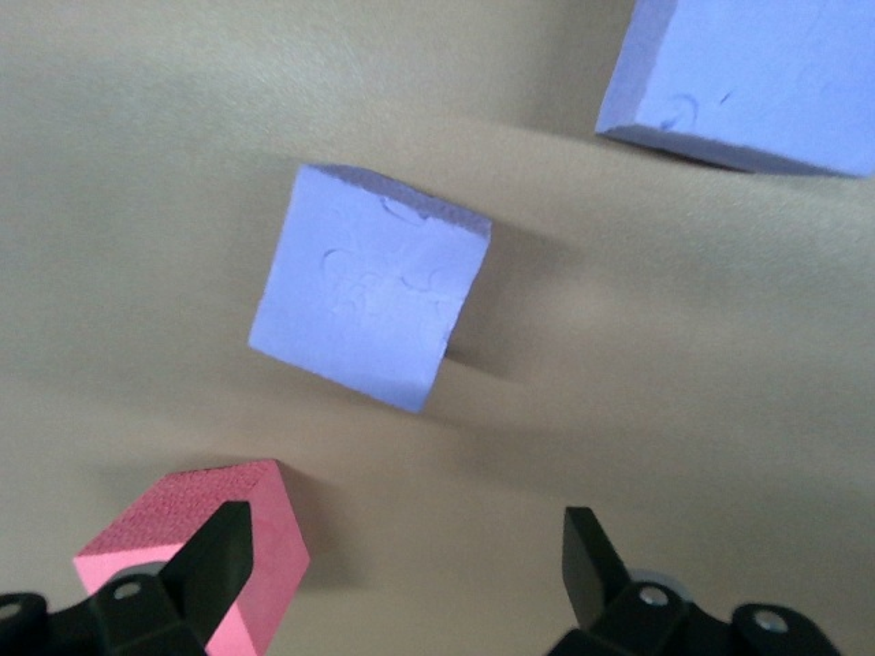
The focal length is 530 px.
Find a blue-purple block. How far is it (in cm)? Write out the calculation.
Pixel: (378, 260)
Endpoints: (278, 247), (457, 318)
Size in pixels = √((457 - 278)² + (318 - 247)²) = 193 px
Actual size ≈ 5.8 cm
Distance = focal length × actual size / size in pixels = 530 × 5.8 / 193 = 15.9 cm
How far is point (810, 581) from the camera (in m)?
0.239
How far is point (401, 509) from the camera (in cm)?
25.0
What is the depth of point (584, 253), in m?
0.205
